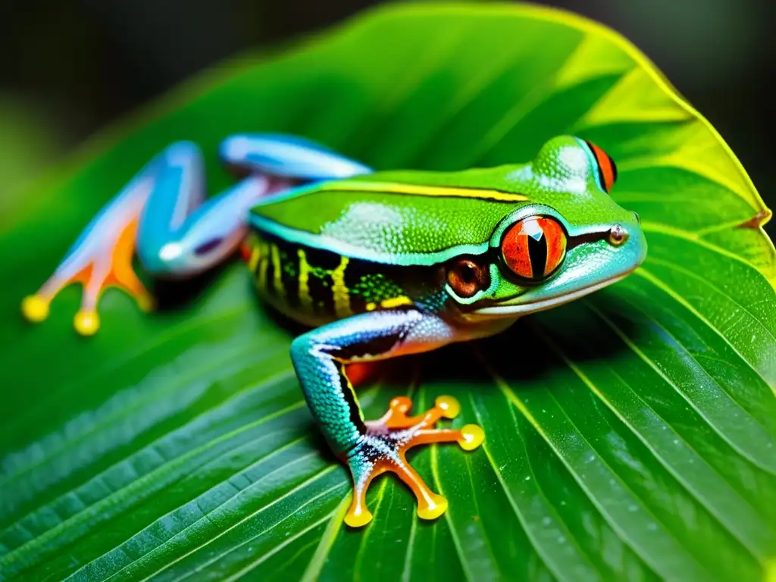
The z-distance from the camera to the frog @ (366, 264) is 12 cm.
